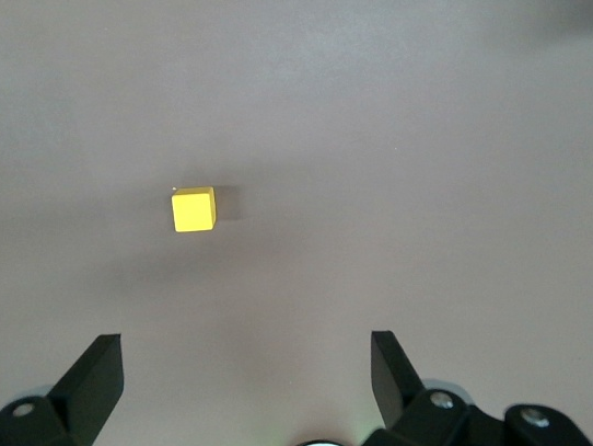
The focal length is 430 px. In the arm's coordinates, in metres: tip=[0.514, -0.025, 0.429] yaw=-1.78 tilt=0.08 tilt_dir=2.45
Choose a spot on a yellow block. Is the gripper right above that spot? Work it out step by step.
Yellow block: at (193, 203)
Going straight down, the gripper lands at: (275, 171)
Error right in the picture ≈ -0.105 m
Error up in the picture ≈ -0.034 m
Picture right, in the arm's axes = (cos(yaw), sin(yaw)) = (cos(-1.78), sin(-1.78)) = (-0.208, -0.978)
Picture up, in the arm's axes = (-sin(yaw), cos(yaw)) = (0.978, -0.208)
Move = error right × picture right + error up × picture up = -0.105 × (-0.208, -0.978) + (-0.034) × (0.978, -0.208) = (-0.011, 0.110) m
New position = tip + move = (0.514, -0.025) + (-0.011, 0.110) = (0.503, 0.085) m
Distance to move = √((-0.011)² + 0.110²) = 0.111 m
Lined up (within 0.02 m)? 0.111 ≥ 0.02, so no
